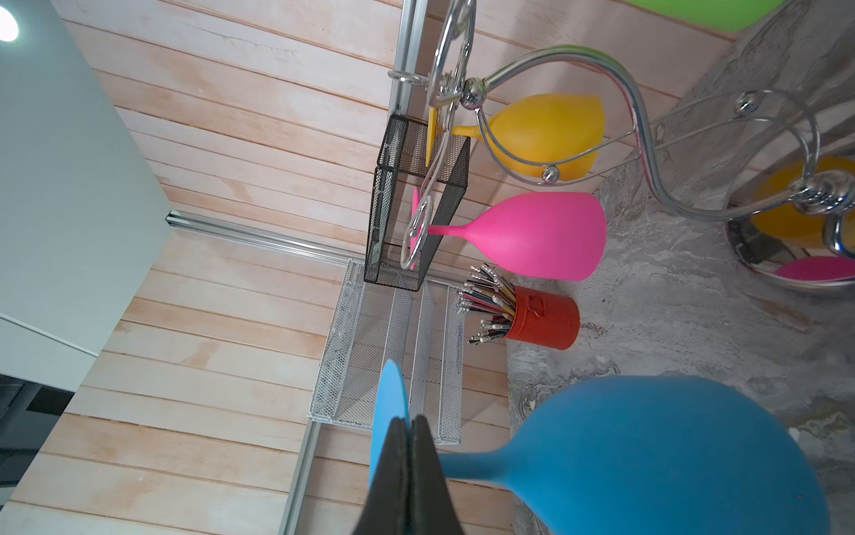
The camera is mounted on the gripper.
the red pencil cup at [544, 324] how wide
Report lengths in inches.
4.4 in.
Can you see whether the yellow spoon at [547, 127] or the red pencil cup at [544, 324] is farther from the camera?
The red pencil cup.
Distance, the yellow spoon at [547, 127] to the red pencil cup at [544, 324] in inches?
12.6 in.
